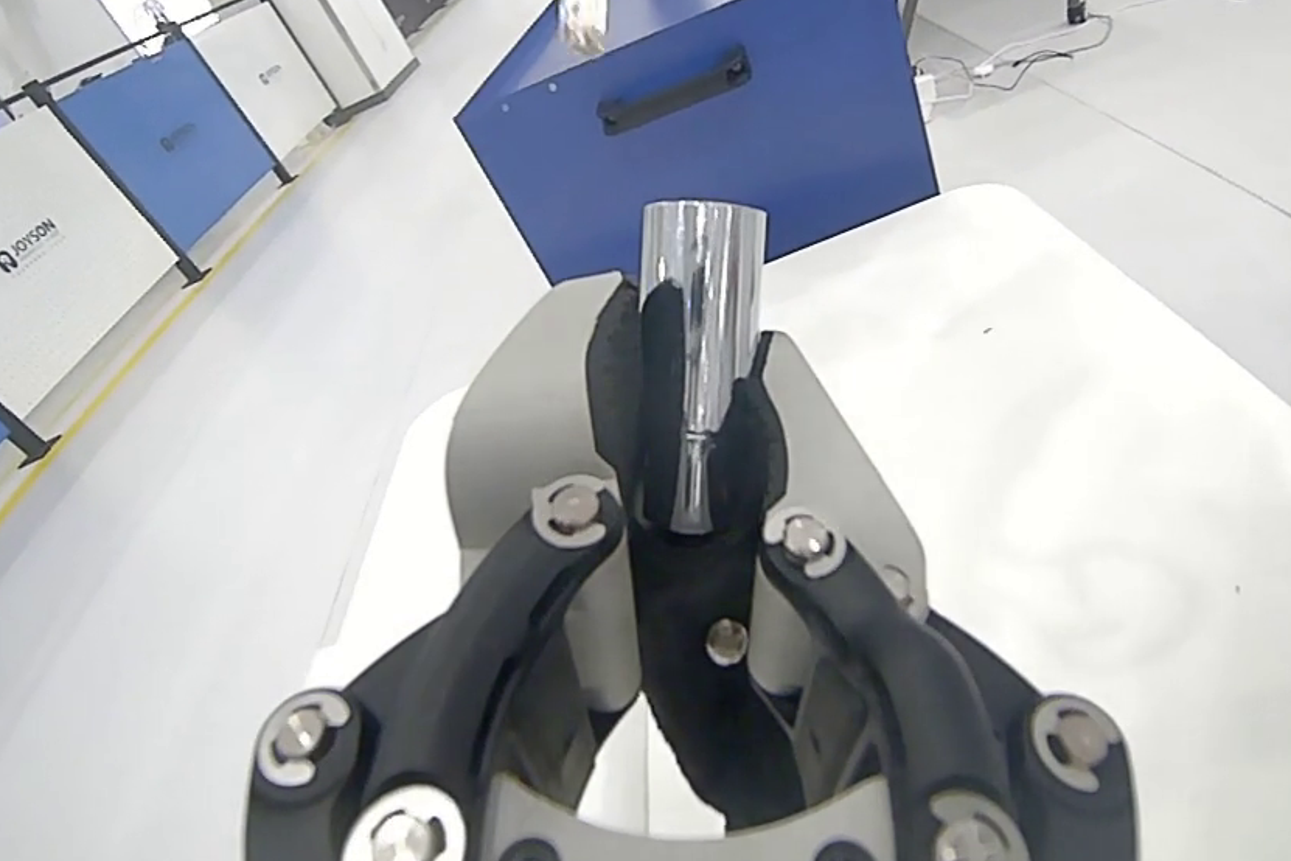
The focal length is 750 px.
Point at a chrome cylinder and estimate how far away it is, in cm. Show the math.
Position in the image: (702, 252)
Endpoints: (684, 531), (706, 201)
Size in pixels = sqrt((706 - 684)**2 + (531 - 201)**2) = 331 px
Physical size ~ 5.0 cm
Depth = focal length * physical size / size in pixels = 750 * 5.0 / 331 = 11.3 cm
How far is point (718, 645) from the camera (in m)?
0.10
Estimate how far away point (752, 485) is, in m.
0.10
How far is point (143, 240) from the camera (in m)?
3.71
